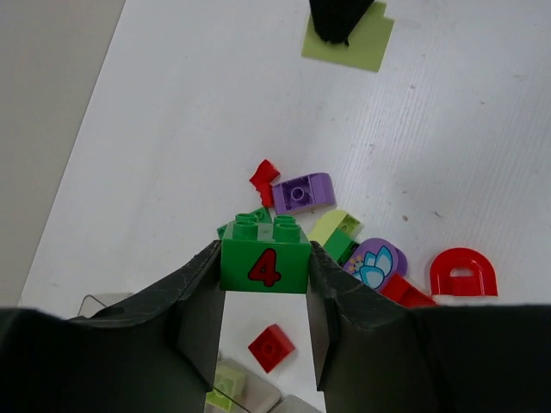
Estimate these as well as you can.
Which of these is closer to the viewer: the point at (132, 258) or the red arch at (464, 272)?
Answer:
The red arch at (464, 272)
What is the distance between the red arch at (464, 272) and the dark green brick at (264, 264), measured point to point? Round it. Spell it out.
Answer:
Nine inches
What's the camera's distance to the point at (290, 34)? Round it. Spell it out.
Answer:
Fifteen inches
What is the Euclidean distance between the point at (369, 218) and the point at (478, 15)? Round it. Spell it out.
Answer:
Eight inches
Quick one: the point at (119, 153) nearer the lens than the dark green brick at (264, 264)? Write 1 for yes and 0 for no.
Answer:
0
what is distance of the point at (535, 94) to the camera
Round it. Spell it out.
Answer:
Eleven inches
Less than 20 inches between the lens and the point at (478, 15)? Write 1 for yes and 0 for no.
Answer:
1
